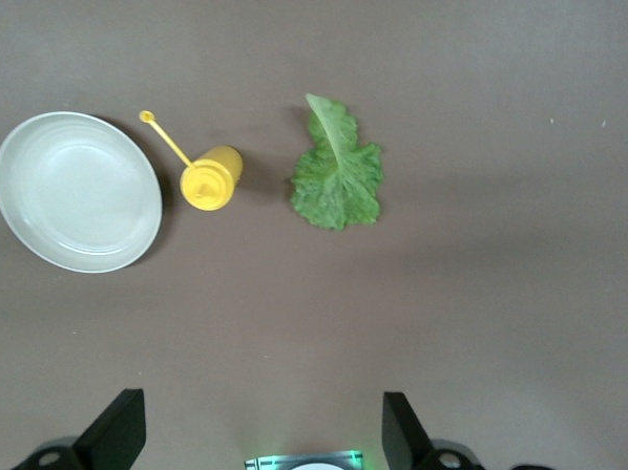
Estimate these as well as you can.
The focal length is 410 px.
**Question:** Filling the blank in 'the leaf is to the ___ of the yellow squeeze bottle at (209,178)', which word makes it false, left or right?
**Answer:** left

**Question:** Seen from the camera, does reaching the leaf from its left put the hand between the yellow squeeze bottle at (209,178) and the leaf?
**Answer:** yes

